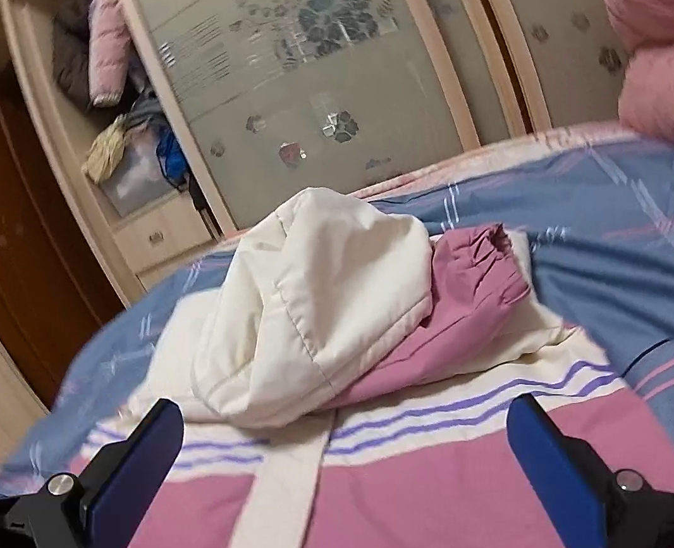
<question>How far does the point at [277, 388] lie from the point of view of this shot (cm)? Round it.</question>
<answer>27 cm</answer>
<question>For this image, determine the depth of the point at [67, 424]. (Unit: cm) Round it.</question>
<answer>48 cm</answer>
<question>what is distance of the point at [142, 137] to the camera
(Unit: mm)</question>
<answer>1187 mm</answer>
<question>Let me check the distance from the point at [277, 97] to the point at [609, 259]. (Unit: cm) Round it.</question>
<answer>95 cm</answer>
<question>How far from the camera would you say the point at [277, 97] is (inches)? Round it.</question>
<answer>40 in</answer>
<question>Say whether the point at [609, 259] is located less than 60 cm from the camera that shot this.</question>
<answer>yep</answer>
